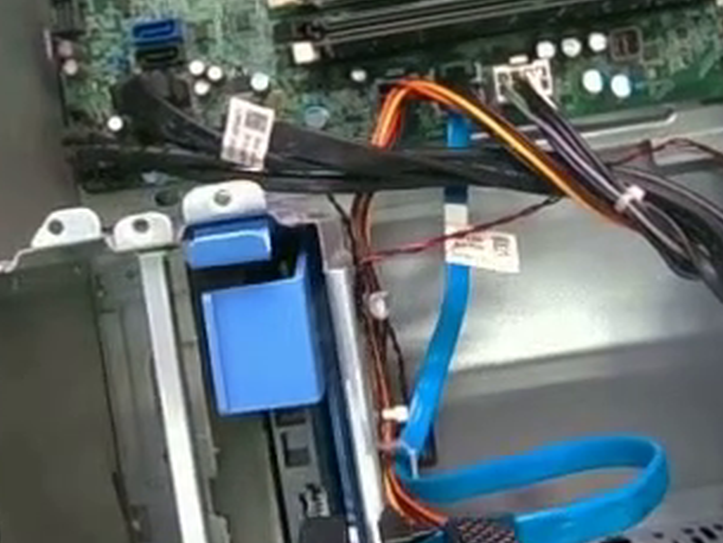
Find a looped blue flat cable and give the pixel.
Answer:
(534, 475)

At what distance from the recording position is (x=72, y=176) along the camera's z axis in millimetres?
332

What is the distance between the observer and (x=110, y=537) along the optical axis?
12.76 inches

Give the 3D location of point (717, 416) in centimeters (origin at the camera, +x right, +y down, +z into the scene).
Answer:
(13.1, 5.3, 35.4)

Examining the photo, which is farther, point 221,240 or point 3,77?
point 3,77

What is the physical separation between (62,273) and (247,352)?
0.151 m

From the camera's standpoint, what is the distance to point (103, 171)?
32.8cm

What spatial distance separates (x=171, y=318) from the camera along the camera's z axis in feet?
0.660

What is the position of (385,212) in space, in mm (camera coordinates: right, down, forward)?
(7, -19, 302)

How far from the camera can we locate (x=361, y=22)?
0.324 m

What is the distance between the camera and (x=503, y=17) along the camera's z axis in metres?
0.306

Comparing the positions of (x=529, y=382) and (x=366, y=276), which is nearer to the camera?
(x=366, y=276)

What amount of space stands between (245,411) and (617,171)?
0.482 feet

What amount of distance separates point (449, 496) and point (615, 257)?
144 mm

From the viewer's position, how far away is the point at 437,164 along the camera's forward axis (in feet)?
0.899

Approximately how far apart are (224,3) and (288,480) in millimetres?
193

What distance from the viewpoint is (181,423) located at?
0.203m

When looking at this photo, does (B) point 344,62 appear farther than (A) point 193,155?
Yes
